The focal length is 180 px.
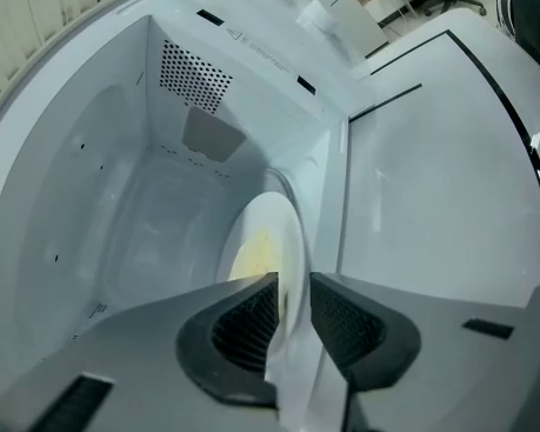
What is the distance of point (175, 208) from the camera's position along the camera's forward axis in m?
0.303

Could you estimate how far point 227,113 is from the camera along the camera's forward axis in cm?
15.7

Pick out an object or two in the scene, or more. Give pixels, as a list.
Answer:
- plate (268, 225)

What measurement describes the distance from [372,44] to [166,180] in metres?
1.793

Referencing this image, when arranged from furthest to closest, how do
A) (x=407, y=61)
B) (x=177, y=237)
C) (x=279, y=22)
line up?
1. (x=177, y=237)
2. (x=407, y=61)
3. (x=279, y=22)

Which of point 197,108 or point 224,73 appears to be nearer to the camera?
point 224,73

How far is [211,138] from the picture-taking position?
0.682 feet

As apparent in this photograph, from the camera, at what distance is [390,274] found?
110mm

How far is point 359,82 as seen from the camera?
13.4 cm

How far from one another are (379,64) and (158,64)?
0.268m

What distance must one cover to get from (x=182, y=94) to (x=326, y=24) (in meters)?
0.151

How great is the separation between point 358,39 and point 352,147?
161.8cm

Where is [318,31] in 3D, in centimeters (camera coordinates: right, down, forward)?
(3.8, -16.1, 10.1)

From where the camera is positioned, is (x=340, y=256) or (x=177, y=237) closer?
(x=340, y=256)

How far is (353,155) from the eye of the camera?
0.551ft

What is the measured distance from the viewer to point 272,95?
0.124 meters

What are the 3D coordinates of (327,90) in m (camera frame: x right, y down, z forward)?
(0.053, -0.119, 0.136)

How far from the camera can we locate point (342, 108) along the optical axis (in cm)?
15.2
